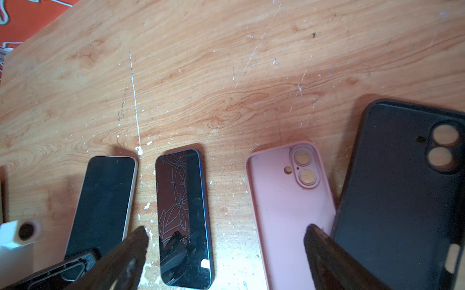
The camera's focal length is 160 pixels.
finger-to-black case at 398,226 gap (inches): 5.6
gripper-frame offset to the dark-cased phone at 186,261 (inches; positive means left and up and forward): 1.9, -4.5, 1.9
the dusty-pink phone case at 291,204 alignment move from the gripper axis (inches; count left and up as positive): -2.5, -1.5
